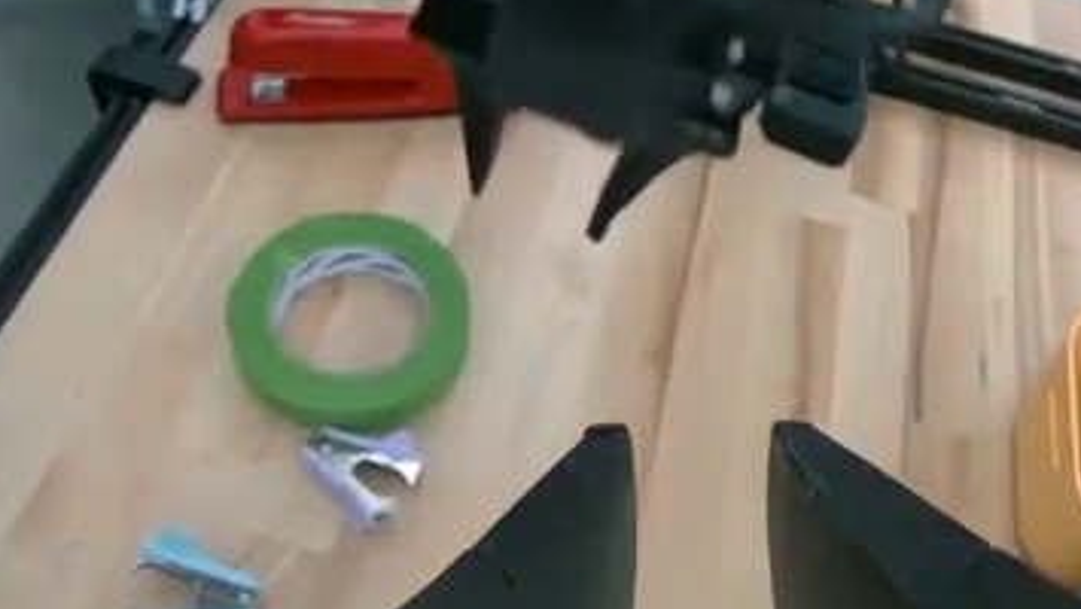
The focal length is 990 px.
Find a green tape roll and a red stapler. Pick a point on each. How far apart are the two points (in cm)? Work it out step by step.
Green tape roll: pixel (369, 400), depth ≈ 48.2 cm
Red stapler: pixel (330, 65), depth ≈ 57.7 cm
Offset in the image plane ≈ 19.2 cm
Depth offset = 57.7 - 48.2 = 9.5 cm
Straight-line distance = √(offset in the image plane² + depth offset²) = √(19.2² + 9.5²) = 21.4 cm
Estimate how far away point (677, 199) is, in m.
0.617
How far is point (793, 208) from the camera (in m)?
0.629
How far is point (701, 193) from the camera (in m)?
0.624
